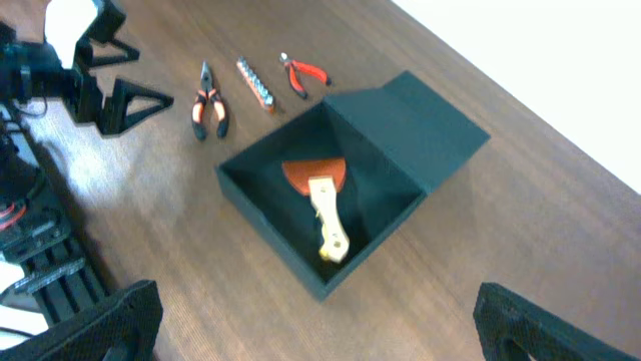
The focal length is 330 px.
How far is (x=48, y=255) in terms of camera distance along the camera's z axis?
38.2 centimetres

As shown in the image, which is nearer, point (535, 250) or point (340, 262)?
point (340, 262)

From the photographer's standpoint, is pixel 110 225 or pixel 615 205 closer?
pixel 110 225

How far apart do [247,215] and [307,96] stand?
256 mm

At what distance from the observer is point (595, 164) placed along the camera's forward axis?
0.577m

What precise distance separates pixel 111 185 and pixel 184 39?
31.3 cm

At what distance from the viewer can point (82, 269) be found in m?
0.383

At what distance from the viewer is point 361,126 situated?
1.481 ft

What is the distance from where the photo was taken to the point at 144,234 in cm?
42.5

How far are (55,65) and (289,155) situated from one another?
0.967 ft

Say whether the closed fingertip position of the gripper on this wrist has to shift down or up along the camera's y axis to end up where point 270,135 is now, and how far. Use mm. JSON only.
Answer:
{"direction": "up", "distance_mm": 93}

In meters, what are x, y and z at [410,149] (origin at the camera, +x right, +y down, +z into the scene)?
(0.133, -0.042, 0.468)

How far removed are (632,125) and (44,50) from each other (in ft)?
2.644

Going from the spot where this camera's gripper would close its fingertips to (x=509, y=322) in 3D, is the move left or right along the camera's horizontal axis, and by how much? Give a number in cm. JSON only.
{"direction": "right", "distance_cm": 4.7}

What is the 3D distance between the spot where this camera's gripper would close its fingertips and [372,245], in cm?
28.7

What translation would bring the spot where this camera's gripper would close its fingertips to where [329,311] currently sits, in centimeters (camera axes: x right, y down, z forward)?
(1.4, 13.0, 31.1)

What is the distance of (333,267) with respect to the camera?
430mm

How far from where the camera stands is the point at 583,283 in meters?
0.464

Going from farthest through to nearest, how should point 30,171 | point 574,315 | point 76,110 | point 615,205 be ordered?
point 615,205 > point 574,315 > point 30,171 > point 76,110

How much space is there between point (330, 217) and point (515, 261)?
0.940 feet

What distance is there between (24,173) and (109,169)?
0.095 m

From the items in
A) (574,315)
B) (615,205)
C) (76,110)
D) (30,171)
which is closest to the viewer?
(76,110)

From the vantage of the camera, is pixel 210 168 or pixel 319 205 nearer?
pixel 319 205

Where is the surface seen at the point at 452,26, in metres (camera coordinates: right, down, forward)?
(0.280, -0.318, 0.671)

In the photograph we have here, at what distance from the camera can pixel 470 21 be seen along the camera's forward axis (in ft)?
2.094

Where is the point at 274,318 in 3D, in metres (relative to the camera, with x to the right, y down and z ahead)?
(-0.052, 0.169, 0.395)

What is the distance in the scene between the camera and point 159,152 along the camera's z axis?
485 mm
